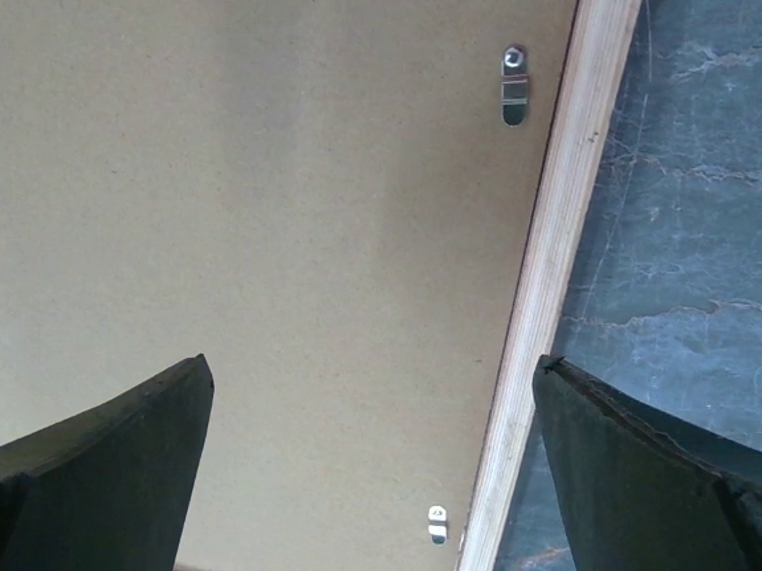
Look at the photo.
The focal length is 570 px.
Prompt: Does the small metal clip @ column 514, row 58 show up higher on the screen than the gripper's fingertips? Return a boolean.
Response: true

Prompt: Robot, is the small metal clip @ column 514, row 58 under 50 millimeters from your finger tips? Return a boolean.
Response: false

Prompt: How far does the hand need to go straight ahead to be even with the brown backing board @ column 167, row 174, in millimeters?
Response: 104 millimeters

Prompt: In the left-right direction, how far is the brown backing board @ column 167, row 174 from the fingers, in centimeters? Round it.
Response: 8 centimeters left

